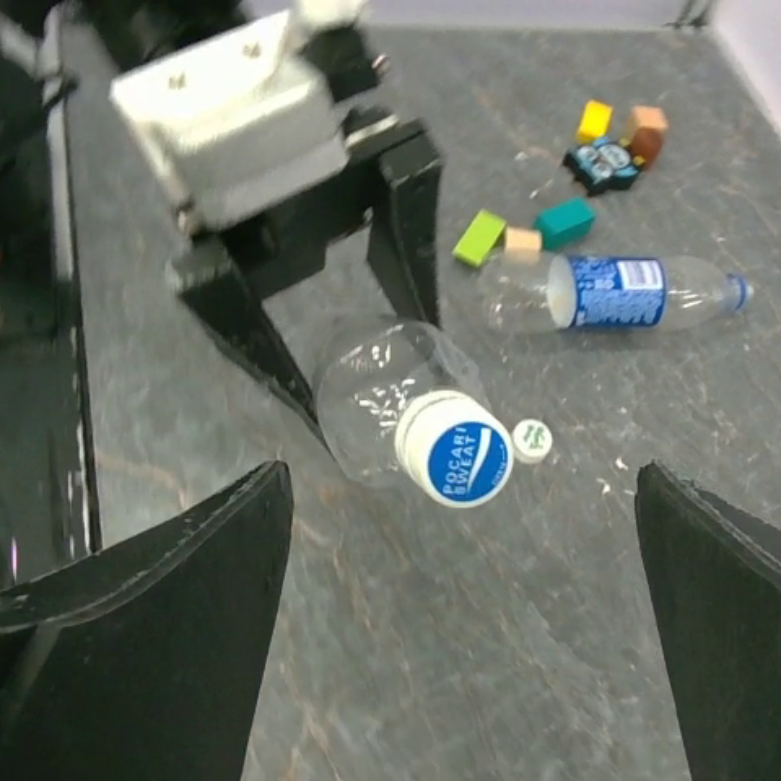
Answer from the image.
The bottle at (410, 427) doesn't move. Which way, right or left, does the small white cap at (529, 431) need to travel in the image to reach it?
Left.
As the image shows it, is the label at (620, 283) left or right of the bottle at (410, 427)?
Right.
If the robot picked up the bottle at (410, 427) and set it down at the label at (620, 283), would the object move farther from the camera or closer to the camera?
Farther.
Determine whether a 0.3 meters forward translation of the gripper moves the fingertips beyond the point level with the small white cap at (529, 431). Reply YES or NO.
YES.
